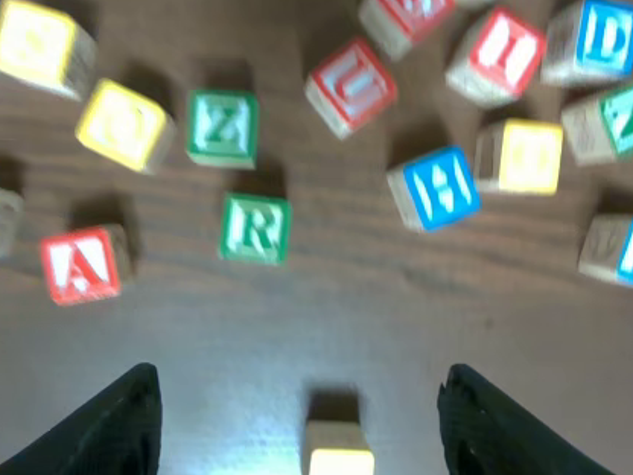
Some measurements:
The gripper-frame move from the fingertips to the yellow cube located at [127, 131] is 0.07 metres to the left, 0.01 metres up and 0.14 metres forward.
Centering the tool tip on the blue-lettered cube located at [431, 184] calls for a sideways translation of 0.06 metres to the right.
